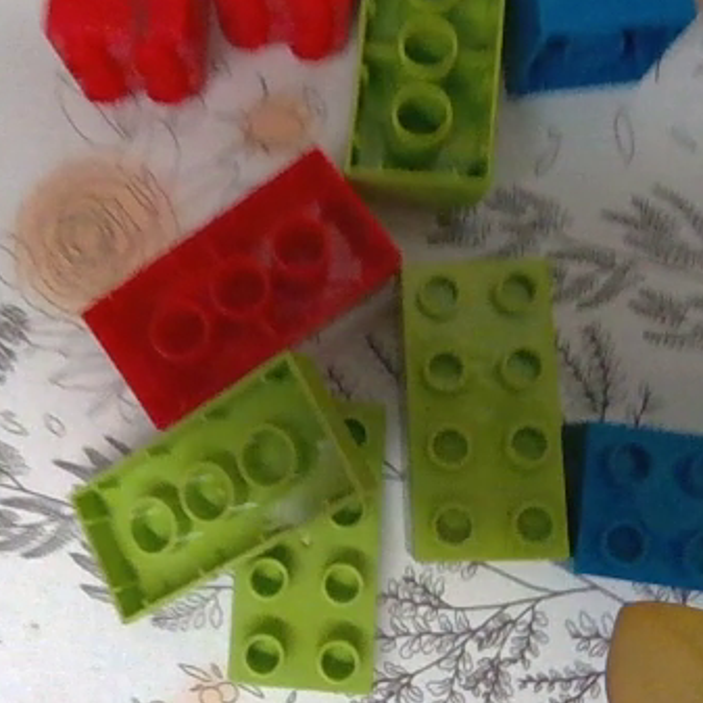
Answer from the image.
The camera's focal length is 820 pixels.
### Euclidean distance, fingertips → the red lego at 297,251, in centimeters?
10.1 cm.

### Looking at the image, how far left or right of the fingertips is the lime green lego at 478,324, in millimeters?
Right 48 mm.

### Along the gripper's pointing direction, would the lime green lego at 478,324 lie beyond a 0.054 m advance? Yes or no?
Yes.

